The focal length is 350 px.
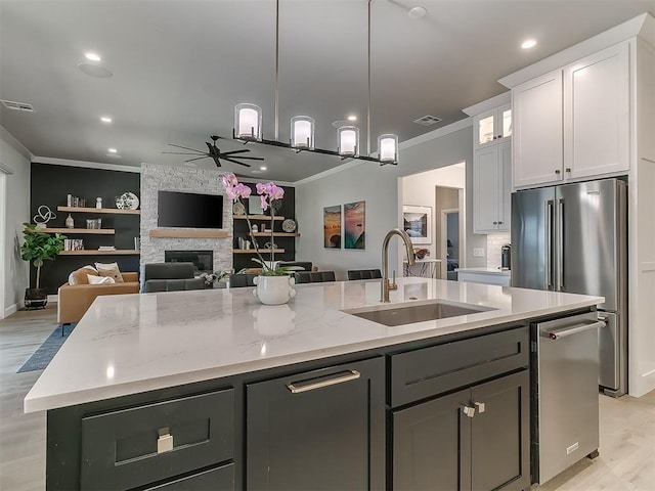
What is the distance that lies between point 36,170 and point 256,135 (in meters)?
7.22

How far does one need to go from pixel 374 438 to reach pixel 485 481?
0.66 m

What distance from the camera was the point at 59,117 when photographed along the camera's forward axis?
4.68 m

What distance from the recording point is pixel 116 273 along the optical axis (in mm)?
5992

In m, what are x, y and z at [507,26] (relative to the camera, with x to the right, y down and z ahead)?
(1.35, -1.65, 2.65)

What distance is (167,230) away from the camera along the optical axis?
298 inches

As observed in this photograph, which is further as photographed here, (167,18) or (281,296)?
(167,18)

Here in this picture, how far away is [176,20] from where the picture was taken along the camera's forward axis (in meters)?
2.61

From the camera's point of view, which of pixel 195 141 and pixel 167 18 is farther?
pixel 195 141

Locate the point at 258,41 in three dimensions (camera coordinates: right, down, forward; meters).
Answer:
(-0.56, -1.66, 2.87)

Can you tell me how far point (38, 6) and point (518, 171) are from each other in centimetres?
414

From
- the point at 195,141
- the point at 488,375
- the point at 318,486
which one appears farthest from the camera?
the point at 195,141

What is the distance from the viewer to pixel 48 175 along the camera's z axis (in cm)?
712

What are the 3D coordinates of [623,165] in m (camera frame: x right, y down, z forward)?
(2.27, -0.62, 2.70)

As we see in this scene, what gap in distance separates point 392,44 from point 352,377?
2.81m

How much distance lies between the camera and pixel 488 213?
4051 millimetres

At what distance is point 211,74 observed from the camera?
343cm

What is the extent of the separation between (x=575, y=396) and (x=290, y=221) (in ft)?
27.3

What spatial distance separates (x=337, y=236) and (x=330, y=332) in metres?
6.56

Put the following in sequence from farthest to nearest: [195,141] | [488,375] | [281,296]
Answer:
[195,141], [281,296], [488,375]

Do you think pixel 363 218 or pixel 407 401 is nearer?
pixel 407 401

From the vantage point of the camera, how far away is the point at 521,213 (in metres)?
3.33

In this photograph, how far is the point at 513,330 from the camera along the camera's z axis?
4.93 ft
